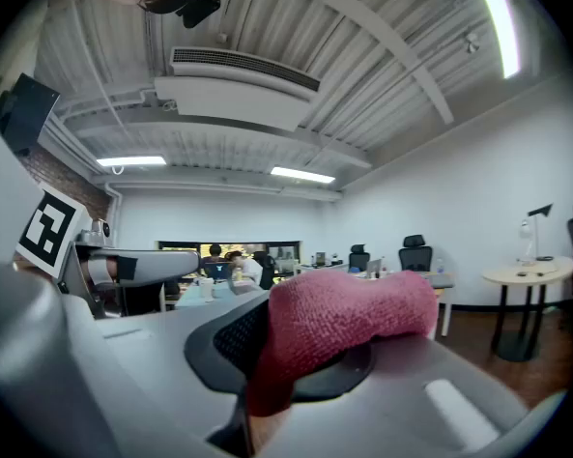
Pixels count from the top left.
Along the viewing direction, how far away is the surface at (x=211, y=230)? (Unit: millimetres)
approximately 3132 millimetres
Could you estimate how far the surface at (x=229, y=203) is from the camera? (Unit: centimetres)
approximately 333.6 centimetres
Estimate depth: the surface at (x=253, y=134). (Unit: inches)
approximately 67.9 inches
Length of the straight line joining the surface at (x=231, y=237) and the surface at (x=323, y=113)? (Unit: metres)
approximately 3.026 metres
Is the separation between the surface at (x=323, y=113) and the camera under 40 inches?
nope
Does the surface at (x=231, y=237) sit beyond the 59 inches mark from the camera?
yep
